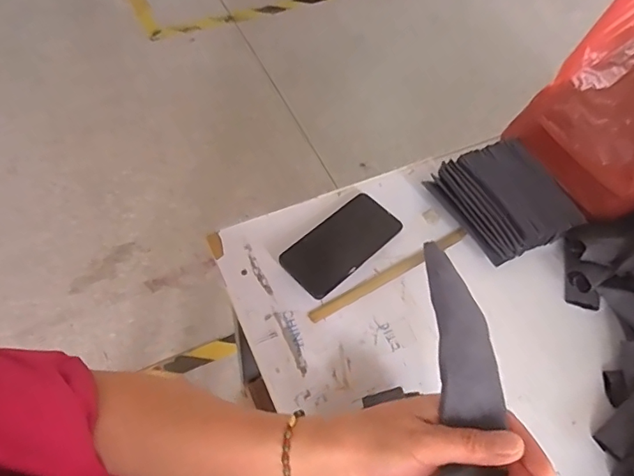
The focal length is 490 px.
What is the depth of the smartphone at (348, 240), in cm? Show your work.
Edges: (295, 281), (382, 206)
Physical size across the line of sight ≈ 15.0 cm
Size in the image = √((382 - 295)² + (281 - 206)²) = 115 px
Depth = focal length × physical size / size in the image = 490 × 15.0 / 115 = 63.9 cm
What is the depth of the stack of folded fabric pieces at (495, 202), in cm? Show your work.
Edges: (466, 152), (546, 245)
Physical size across the line of sight ≈ 16.7 cm
Size in the image = √((546 - 466)² + (245 - 152)²) = 123 px
Depth = focal length × physical size / size in the image = 490 × 16.7 / 123 = 66.5 cm
